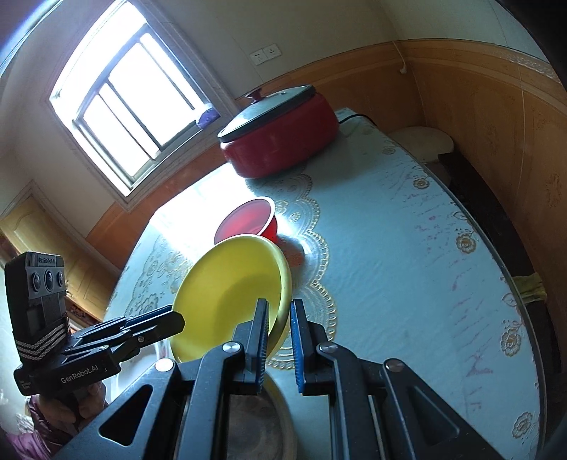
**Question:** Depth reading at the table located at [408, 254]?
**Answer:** 21.8 cm

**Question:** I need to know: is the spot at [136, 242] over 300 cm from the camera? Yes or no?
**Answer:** No

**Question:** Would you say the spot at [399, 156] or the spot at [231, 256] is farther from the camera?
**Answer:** The spot at [399, 156]

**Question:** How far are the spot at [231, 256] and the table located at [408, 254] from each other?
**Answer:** 19.1 cm

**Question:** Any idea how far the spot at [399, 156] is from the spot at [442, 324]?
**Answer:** 30.6 cm

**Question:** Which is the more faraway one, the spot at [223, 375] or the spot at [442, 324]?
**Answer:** The spot at [442, 324]

